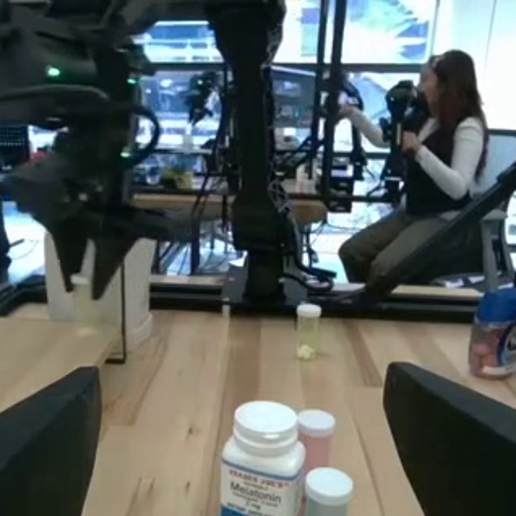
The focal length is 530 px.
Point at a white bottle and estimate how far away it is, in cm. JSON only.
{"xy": [263, 451], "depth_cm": 31.2}
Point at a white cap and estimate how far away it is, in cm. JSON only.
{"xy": [328, 484], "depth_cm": 29.7}
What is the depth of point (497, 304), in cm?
55.1
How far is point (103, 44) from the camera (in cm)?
40.1
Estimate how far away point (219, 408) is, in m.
0.506
